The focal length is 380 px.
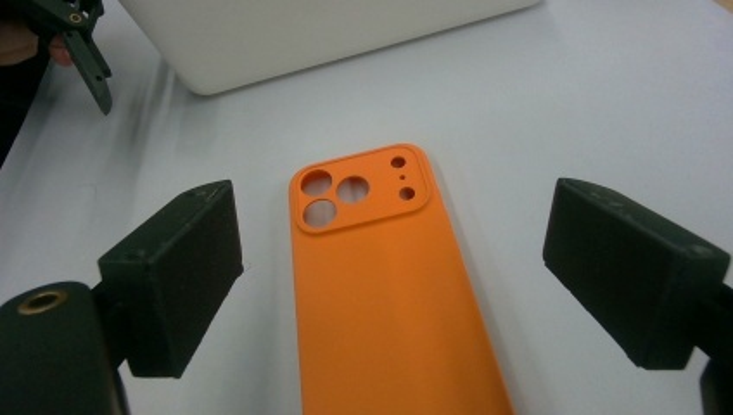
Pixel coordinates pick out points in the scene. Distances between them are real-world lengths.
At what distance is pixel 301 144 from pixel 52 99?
23.8cm

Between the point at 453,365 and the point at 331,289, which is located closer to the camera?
the point at 453,365

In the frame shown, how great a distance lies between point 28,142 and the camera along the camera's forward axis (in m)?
0.28

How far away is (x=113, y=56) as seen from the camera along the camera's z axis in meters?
0.33

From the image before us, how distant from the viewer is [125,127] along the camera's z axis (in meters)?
0.27

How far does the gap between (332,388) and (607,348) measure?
0.11m

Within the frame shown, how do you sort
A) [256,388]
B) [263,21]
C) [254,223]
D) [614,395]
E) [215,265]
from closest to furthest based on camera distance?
[215,265] → [614,395] → [256,388] → [254,223] → [263,21]

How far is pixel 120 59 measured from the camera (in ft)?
1.06

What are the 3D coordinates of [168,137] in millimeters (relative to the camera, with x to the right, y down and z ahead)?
(-135, -48, 255)

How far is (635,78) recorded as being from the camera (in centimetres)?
21.7

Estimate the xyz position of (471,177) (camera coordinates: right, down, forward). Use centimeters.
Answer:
(5.5, -1.6, 19.8)

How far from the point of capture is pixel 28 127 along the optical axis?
292 millimetres

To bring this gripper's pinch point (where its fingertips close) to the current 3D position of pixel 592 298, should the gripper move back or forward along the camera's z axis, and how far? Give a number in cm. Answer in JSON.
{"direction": "back", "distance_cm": 3.0}

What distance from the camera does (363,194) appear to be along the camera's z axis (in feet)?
0.63

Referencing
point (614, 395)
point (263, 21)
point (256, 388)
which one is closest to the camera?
point (614, 395)

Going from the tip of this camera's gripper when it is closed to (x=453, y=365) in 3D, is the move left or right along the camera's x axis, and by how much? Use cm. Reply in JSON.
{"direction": "right", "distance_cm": 2.4}

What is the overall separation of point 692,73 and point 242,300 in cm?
27.5

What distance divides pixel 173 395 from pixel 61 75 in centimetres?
31.8

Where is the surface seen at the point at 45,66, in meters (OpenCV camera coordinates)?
(-0.292, -0.128, 0.340)

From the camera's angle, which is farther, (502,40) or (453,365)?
(502,40)

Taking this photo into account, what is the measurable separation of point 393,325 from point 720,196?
160mm

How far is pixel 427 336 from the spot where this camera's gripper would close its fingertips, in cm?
5.7

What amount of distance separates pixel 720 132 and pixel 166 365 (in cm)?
25.5

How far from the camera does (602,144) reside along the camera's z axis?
7.71 inches

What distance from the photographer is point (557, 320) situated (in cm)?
15.3

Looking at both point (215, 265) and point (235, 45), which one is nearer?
point (215, 265)

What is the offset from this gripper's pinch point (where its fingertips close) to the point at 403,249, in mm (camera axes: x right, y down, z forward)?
(8, 12, 55)
